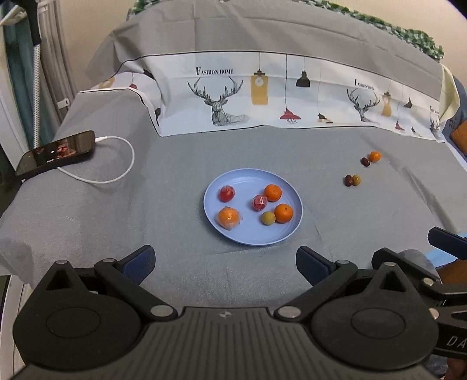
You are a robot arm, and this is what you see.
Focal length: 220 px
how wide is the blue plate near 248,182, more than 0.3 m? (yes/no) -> no
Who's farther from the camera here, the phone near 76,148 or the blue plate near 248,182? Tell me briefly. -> The blue plate is further away.
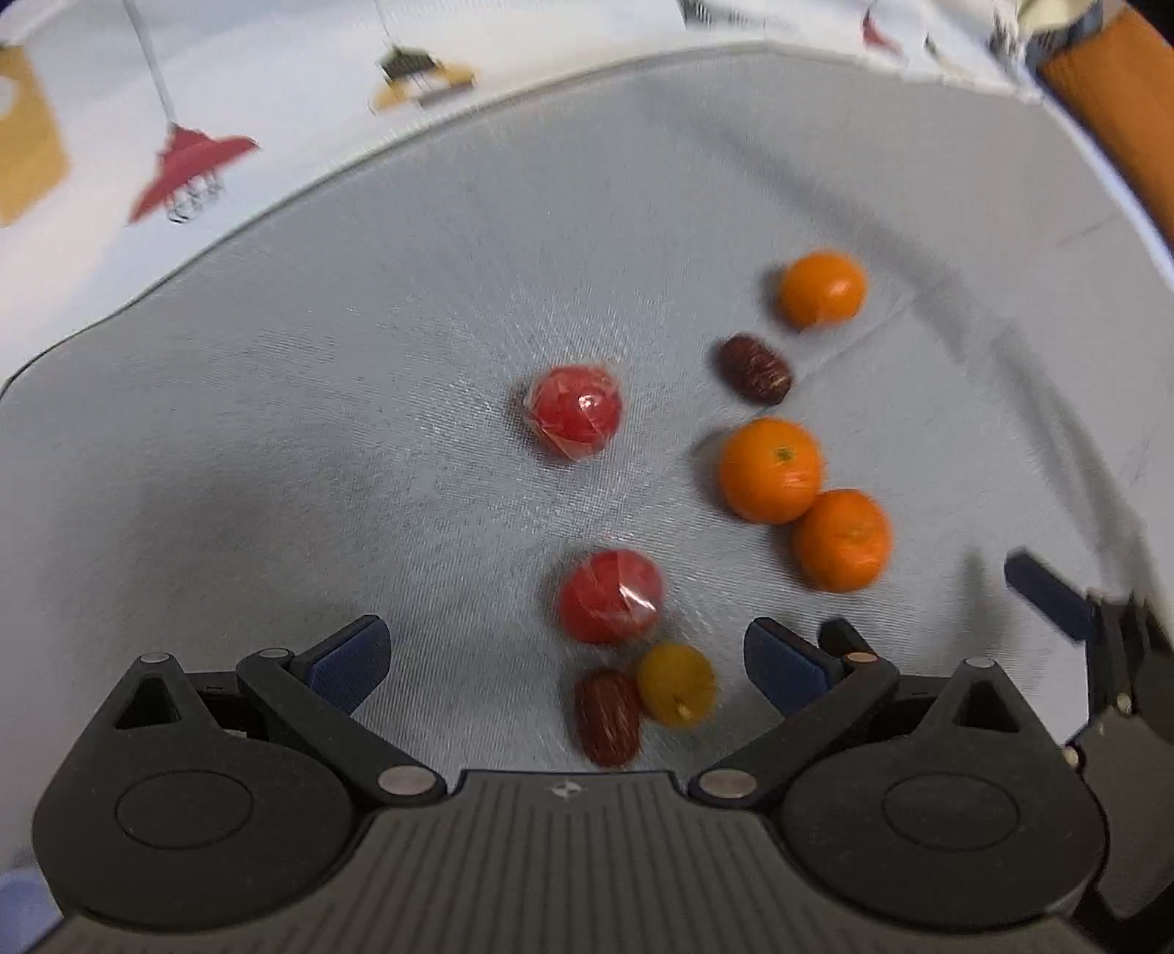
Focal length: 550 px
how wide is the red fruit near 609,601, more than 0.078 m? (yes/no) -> no
